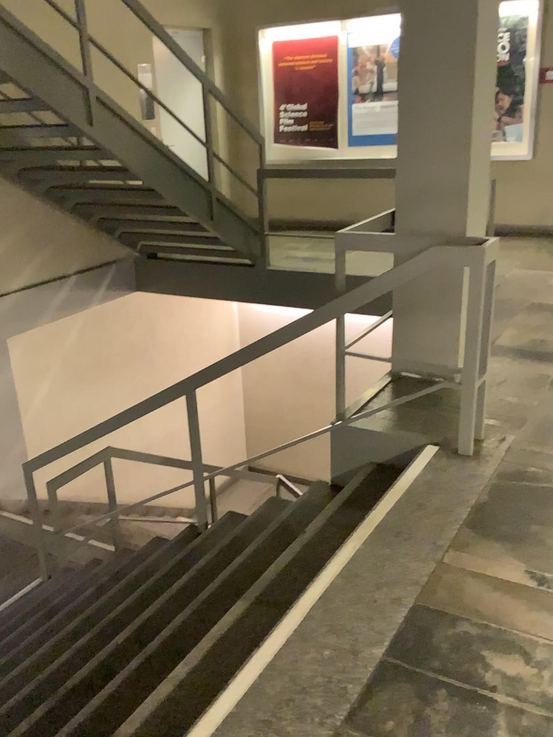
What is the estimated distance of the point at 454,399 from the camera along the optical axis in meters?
3.31

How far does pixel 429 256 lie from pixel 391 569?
134 cm

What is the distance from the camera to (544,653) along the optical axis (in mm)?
2047

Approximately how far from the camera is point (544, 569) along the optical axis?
240cm

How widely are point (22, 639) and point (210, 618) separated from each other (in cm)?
157

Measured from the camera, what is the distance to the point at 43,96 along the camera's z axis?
4528mm

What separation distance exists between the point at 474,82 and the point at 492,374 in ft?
5.14

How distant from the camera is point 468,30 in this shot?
11.4 ft

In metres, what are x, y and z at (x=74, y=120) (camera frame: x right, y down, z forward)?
(-1.31, -1.60, 4.80)

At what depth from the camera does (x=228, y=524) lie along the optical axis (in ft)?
12.4

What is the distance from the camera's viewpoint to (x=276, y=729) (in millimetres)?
1827

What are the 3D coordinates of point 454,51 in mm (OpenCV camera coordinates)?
(825, -1474, 3506)

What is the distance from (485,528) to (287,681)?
1.03 meters

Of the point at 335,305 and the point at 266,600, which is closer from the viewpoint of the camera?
the point at 266,600

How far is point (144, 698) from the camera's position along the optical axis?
2.20 metres

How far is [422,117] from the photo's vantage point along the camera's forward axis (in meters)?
3.60

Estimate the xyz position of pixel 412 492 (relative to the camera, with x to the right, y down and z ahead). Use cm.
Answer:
(54, 50, 295)

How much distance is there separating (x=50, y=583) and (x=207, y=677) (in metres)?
2.96

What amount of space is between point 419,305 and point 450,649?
2.28 m
